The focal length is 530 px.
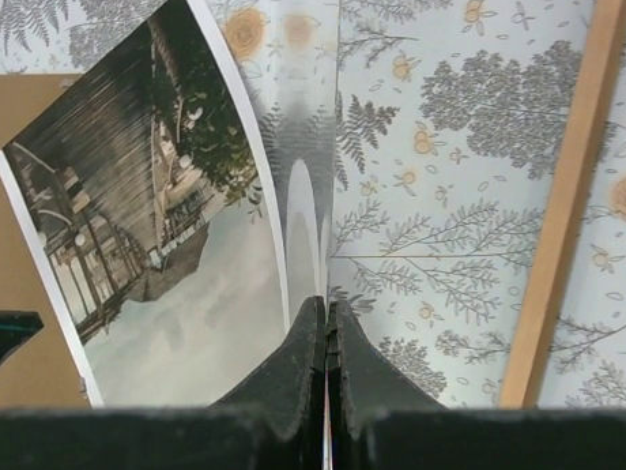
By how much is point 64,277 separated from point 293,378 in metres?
0.522

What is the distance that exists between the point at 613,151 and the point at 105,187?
43.9 centimetres

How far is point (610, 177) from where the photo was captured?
1.054ft

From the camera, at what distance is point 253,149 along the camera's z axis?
1.475 feet

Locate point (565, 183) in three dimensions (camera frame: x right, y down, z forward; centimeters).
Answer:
(15.2, -3.1, 31.5)

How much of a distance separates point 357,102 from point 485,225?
0.135 m

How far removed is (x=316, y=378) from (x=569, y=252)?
0.918 ft

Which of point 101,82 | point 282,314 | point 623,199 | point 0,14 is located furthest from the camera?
point 0,14

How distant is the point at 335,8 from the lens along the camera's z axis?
16.61 inches

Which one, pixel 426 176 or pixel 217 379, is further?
pixel 217 379

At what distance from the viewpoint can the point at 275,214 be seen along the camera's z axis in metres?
0.435

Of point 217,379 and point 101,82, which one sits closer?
point 217,379

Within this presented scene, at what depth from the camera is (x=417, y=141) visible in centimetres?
38.3

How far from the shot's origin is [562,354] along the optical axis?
327 mm

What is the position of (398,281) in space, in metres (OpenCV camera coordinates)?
(0.062, 0.033, 0.382)

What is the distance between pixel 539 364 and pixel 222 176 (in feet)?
0.952

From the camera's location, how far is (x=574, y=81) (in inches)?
13.19

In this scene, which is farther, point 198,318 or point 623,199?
point 198,318

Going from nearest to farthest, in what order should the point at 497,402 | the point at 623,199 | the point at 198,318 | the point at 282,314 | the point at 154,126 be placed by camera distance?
the point at 623,199, the point at 497,402, the point at 282,314, the point at 198,318, the point at 154,126

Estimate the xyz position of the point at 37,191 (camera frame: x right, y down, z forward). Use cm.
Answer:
(-29.2, -4.6, 57.6)

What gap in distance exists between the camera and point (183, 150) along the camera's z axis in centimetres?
48.7

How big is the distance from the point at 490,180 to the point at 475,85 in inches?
2.66

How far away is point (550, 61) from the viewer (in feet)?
1.124
